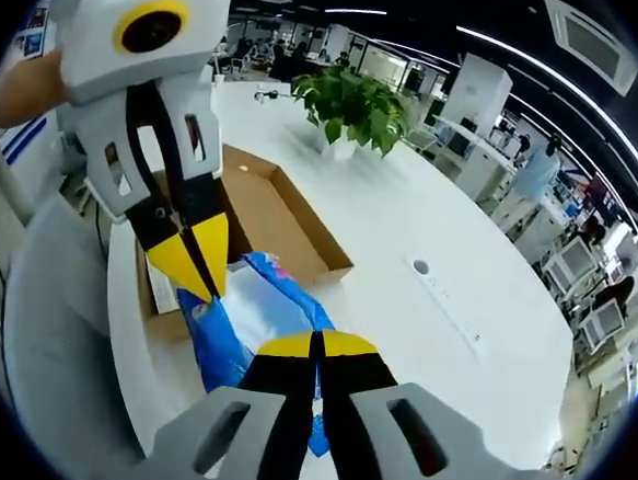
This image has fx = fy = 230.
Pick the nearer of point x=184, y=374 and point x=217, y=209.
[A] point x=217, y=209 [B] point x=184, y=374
A
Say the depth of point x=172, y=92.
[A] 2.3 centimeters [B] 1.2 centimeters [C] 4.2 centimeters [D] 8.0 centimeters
D
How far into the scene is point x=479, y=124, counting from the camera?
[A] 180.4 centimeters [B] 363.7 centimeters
B
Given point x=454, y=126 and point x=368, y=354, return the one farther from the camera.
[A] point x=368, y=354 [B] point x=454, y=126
B
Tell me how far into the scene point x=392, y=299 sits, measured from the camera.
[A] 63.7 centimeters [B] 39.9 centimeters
B
